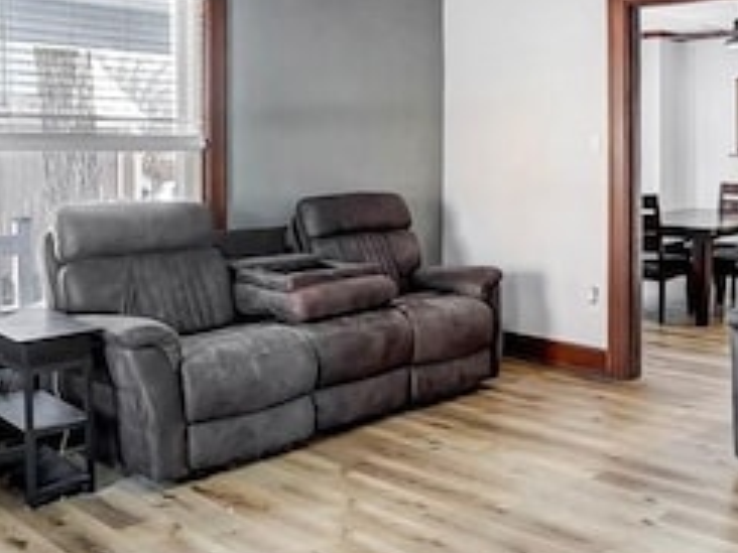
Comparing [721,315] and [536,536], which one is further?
[721,315]

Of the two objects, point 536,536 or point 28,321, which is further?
point 28,321

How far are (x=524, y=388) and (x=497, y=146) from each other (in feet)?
5.55

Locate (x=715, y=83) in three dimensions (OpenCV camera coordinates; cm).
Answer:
(388, -216, 932)

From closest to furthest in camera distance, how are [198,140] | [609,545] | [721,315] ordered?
[609,545]
[198,140]
[721,315]

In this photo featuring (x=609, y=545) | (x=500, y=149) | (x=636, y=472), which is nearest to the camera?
(x=609, y=545)

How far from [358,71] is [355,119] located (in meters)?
0.32

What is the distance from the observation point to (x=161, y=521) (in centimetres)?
347

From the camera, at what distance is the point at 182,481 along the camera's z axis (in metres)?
3.83

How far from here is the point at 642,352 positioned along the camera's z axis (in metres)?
5.82

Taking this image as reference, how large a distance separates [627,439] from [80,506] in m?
2.37

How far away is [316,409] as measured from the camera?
4.22 m

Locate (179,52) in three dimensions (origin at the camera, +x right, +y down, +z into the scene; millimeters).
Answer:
(-1010, -1239, 4900)

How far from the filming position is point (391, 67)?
19.2ft

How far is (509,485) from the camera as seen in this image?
3.68m

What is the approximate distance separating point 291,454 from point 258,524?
75cm

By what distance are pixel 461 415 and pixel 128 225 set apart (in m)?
1.90

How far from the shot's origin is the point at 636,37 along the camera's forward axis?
16.9 feet

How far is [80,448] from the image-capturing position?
427 centimetres

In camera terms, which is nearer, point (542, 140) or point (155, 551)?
point (155, 551)

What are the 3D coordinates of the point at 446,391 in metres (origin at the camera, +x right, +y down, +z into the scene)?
(0.44, 0.60, 4.85)

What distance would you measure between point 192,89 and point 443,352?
199cm

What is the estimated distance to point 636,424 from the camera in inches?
174
